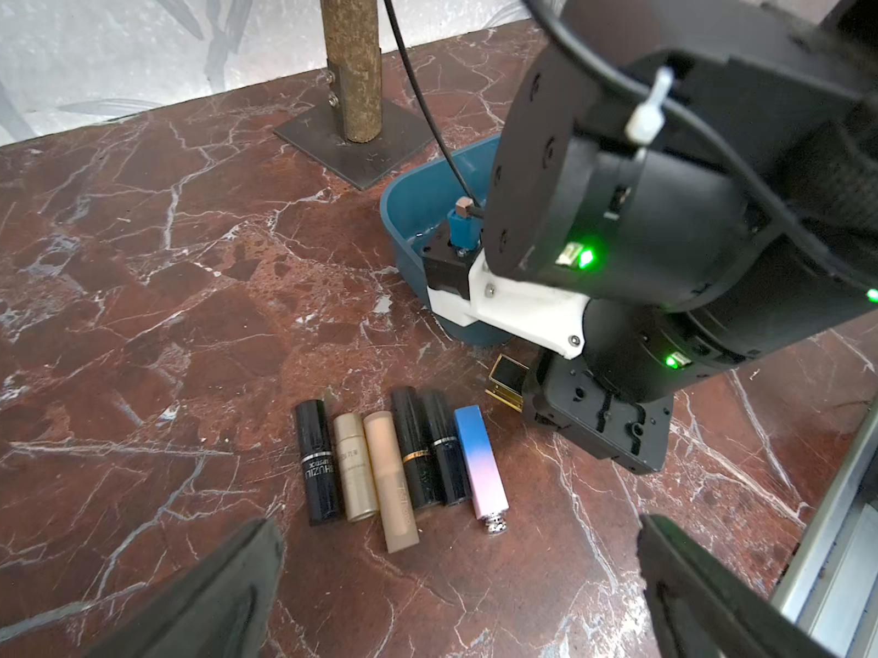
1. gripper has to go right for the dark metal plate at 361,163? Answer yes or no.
no
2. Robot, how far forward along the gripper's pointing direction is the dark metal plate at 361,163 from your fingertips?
Looks like 0.394 m.
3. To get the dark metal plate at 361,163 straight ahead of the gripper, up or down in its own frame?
It's up in the gripper's frame.
